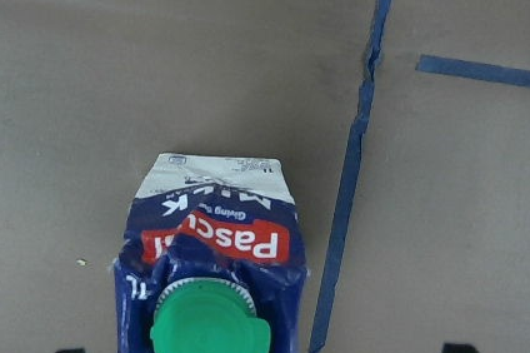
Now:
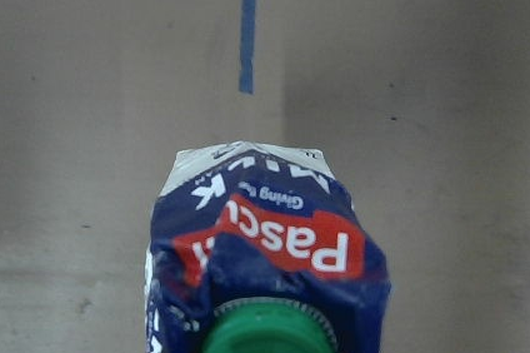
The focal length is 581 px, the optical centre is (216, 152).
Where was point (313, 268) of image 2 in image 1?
moved
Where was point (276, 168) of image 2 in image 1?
moved
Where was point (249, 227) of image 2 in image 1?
moved
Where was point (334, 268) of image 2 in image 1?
moved
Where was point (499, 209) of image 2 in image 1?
out of view
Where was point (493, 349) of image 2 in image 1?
[293, 138]
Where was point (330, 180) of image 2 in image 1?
moved
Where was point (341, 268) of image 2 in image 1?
moved
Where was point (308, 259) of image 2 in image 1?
moved
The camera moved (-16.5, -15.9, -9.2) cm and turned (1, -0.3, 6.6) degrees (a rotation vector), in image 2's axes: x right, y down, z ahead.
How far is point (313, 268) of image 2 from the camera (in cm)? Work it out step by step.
Match in image 1: it moved, so can't triangulate
Depth: about 13.5 cm
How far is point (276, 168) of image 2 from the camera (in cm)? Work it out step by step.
Match in image 1: it moved, so can't triangulate
Depth: about 17.5 cm
